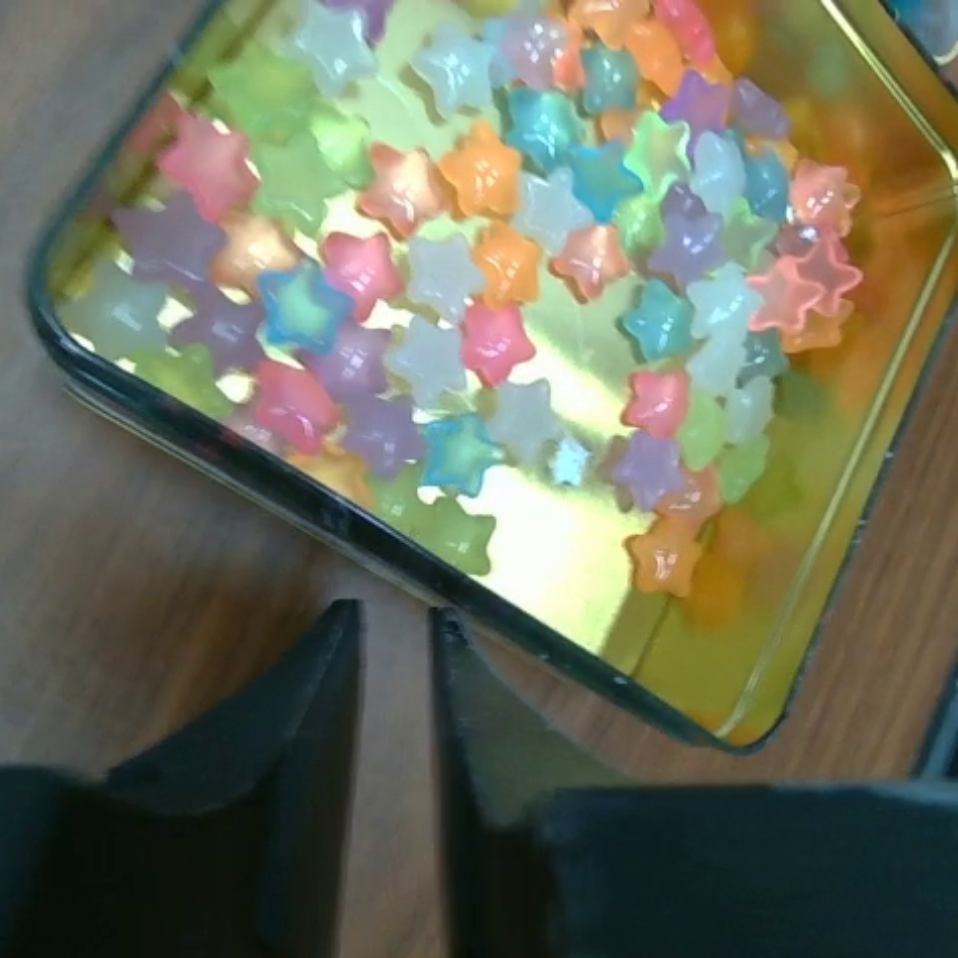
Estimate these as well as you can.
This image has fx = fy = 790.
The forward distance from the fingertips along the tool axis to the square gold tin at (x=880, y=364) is 7.9 cm.
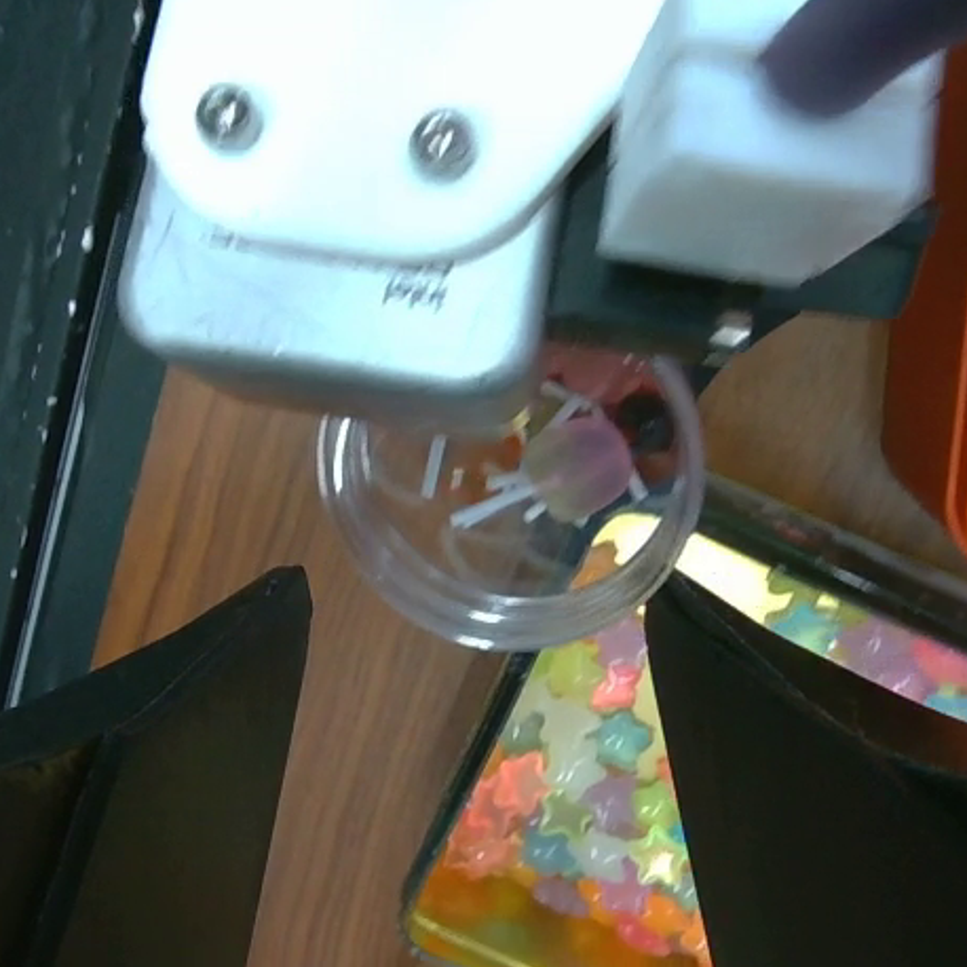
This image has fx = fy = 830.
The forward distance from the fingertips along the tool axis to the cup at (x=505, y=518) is 3.1 cm.
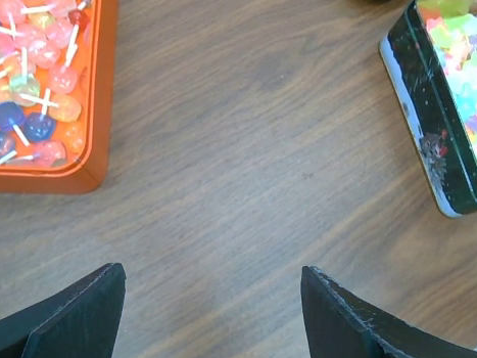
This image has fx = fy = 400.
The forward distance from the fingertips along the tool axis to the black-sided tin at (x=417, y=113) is 19.1 cm.
